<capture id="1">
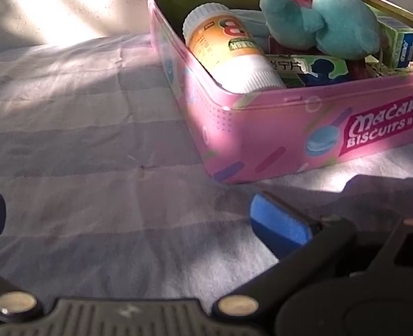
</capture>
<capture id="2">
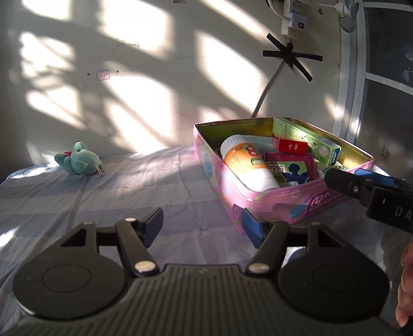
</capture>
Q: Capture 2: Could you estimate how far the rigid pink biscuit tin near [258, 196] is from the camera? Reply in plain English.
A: Seen from the camera, the rigid pink biscuit tin near [258, 196] lies at a depth of 0.208 metres.
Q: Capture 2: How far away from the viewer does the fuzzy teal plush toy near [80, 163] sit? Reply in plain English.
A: The fuzzy teal plush toy near [80, 163] has a depth from the camera of 0.345 metres.
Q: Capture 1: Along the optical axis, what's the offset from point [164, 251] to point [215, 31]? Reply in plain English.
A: The additional distance from the camera to point [215, 31], beyond point [164, 251], is 0.035 metres.
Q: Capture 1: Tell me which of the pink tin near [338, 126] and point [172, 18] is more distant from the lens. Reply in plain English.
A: Comparing the pink tin near [338, 126] with point [172, 18], the object at greater depth is point [172, 18].
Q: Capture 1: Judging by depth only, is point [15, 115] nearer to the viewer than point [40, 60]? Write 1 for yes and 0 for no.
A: 1
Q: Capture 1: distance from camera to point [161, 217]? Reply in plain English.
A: From the look of it, point [161, 217] is 0.249 metres from the camera.
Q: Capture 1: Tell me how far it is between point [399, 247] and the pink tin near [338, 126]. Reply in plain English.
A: Taking depth into account, point [399, 247] and the pink tin near [338, 126] are 0.191 metres apart.
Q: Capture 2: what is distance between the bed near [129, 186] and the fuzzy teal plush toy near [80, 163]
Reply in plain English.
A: Going straight from the bed near [129, 186] to the fuzzy teal plush toy near [80, 163] covers 0.122 metres.
